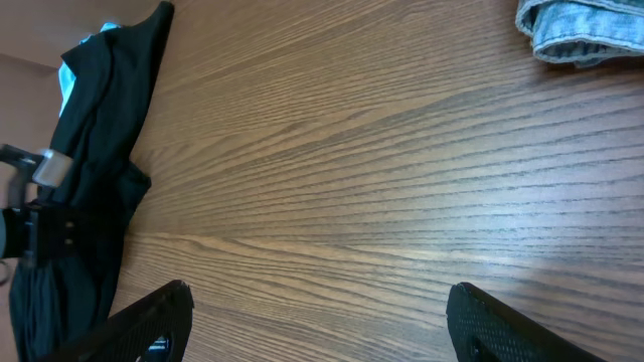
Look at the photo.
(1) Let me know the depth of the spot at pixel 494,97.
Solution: The range from the camera to the spot at pixel 494,97 is 23.5 centimetres.
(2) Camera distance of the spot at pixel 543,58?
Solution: The camera is separated from the spot at pixel 543,58 by 19.5 centimetres.
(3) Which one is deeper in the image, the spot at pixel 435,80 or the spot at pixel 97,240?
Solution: As for the spot at pixel 97,240 and the spot at pixel 435,80, the farther away is the spot at pixel 97,240.
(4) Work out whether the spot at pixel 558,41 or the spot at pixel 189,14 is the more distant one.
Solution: In this photo, of the spot at pixel 558,41 and the spot at pixel 189,14, the more distant one is the spot at pixel 189,14.
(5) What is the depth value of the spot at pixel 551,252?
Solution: Relative to the camera, the spot at pixel 551,252 sits at a depth of 20.1 centimetres.
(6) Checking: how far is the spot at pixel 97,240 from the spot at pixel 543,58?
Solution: Taking depth into account, the spot at pixel 97,240 and the spot at pixel 543,58 are 54.5 centimetres apart.
